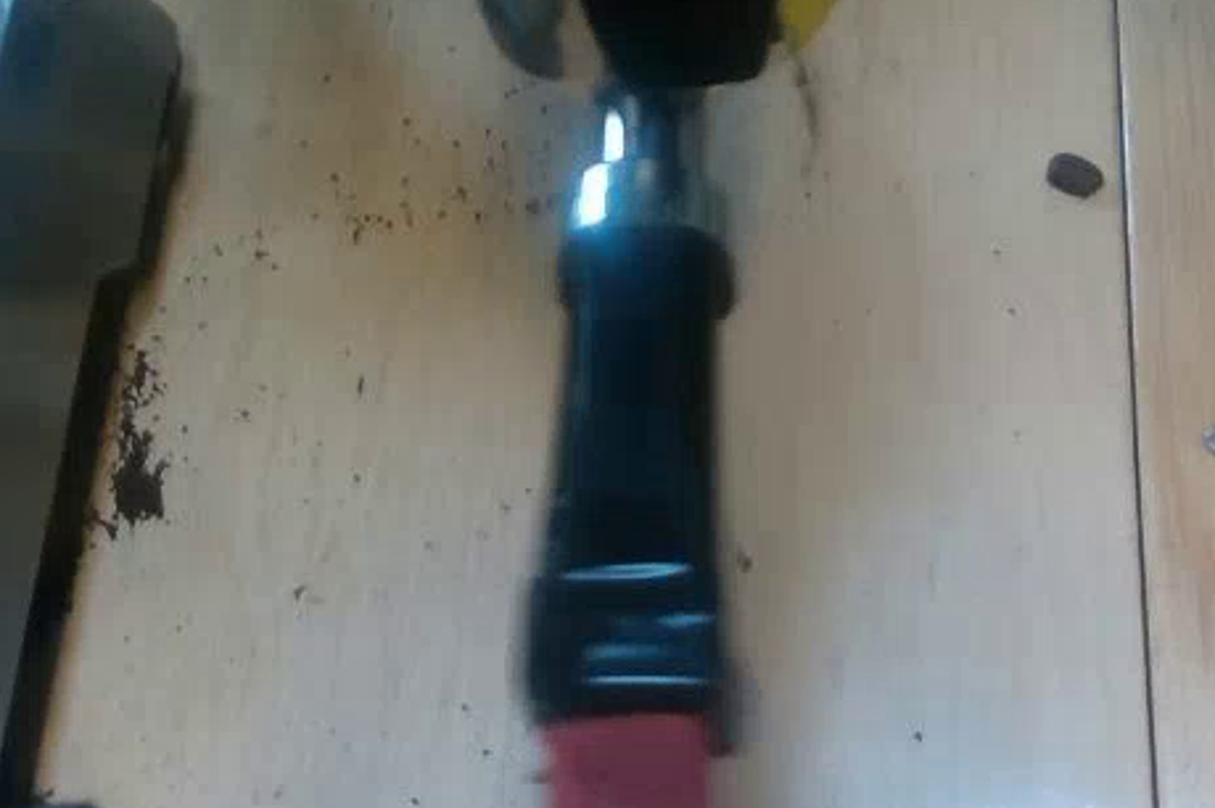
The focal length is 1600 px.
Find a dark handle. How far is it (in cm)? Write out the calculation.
Position in the image: (622, 640)
Edge pixels: (556, 471), (715, 478)
Apparent span = √((715 - 556)² + (478 - 471)²) = 159 px
Actual span ≈ 2.0 cm
Distance = focal length · actual span / apparent span = 1600 · 2.0 / 159 = 20.1 cm
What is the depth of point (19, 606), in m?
0.346
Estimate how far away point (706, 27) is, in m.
0.204
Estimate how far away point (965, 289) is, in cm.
35.8
